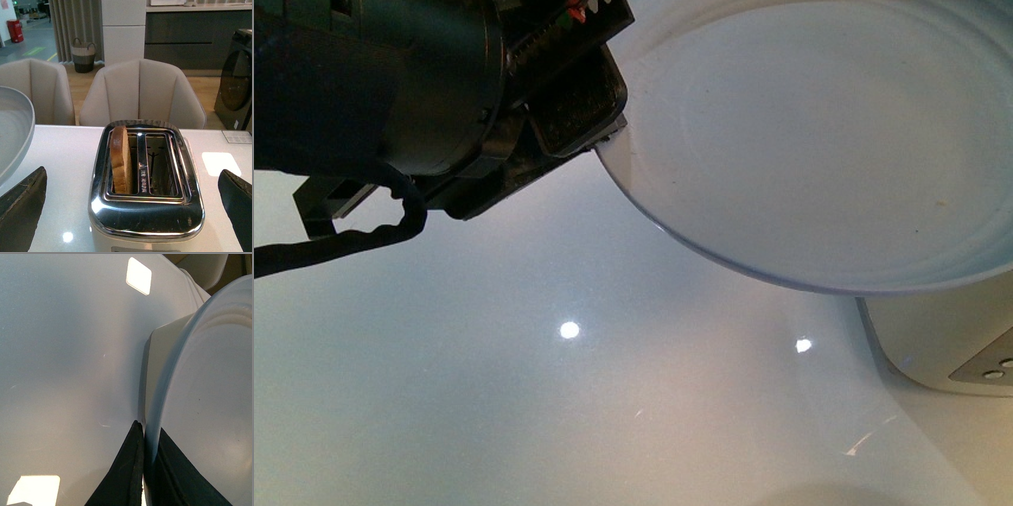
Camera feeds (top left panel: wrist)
Question: How far should the end effector advance along its axis to be level with the bread near (x=120, y=158)? Report lengths in inches. Round it.
Answer: About 6 inches, forward only.

Question: Would the jaws have to travel up or down in the wrist-cam image to be aimed directly at the chrome toaster near (x=146, y=210)?
Answer: It has to go down to point at the chrome toaster near (x=146, y=210).

Question: Teleop check — nudging the hand 8 inches forward, would it still be short of the chrome toaster near (x=146, y=210)? Return a boolean.
Answer: false

Question: Relative to where the hand is now, is the chrome toaster near (x=146, y=210) left or right?
Answer: The answer is right.

